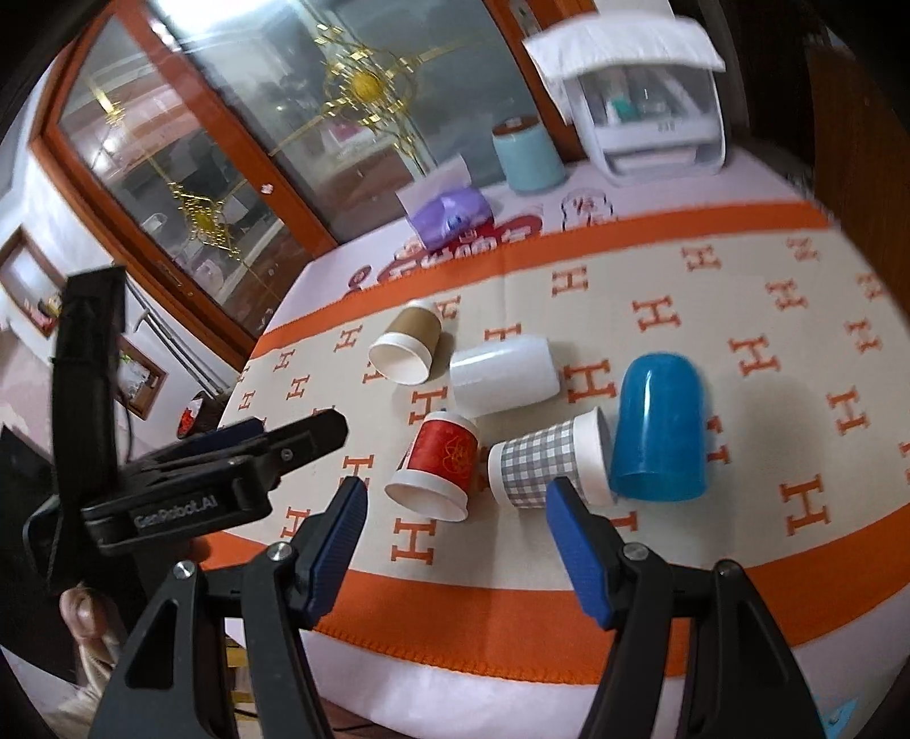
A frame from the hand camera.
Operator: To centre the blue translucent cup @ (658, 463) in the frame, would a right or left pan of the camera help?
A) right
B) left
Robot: A
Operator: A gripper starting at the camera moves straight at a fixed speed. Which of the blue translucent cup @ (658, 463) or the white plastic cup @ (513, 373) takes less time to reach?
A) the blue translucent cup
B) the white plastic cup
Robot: A
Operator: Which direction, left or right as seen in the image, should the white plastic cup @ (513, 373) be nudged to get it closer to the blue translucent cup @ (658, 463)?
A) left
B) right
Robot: B
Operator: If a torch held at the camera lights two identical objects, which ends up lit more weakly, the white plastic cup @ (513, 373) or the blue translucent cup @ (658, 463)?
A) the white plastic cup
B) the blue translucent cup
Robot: A
